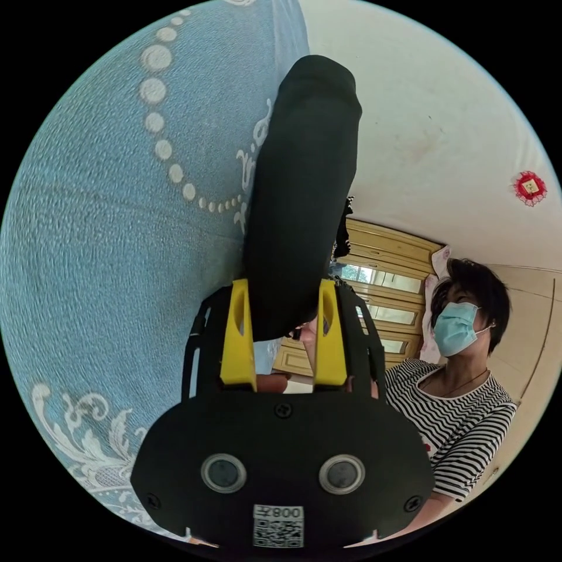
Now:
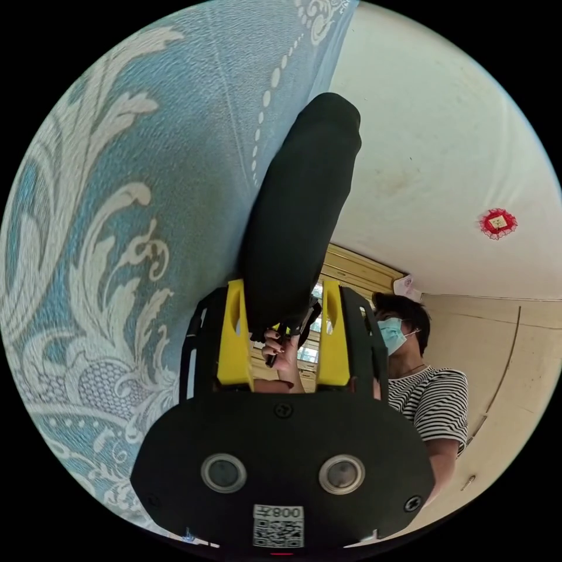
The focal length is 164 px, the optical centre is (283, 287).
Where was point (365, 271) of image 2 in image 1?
[400, 247]
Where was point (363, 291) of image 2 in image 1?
[400, 269]
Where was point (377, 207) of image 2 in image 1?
[403, 177]
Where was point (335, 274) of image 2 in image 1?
[368, 254]
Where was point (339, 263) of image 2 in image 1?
[371, 241]
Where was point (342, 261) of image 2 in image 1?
[375, 238]
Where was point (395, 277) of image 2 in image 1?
[432, 249]
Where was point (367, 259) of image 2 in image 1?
[401, 232]
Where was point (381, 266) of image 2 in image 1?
[417, 239]
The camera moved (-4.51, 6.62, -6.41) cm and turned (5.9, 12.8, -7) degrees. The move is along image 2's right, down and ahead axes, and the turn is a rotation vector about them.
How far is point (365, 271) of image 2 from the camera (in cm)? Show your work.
Same point in image 1: (400, 247)
Lens distortion: too large to triangulate
Depth by eye ≈ 206.7 cm
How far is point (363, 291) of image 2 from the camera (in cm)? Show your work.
Same point in image 1: (400, 269)
Lens distortion: too large to triangulate
Depth by eye ≈ 205.4 cm
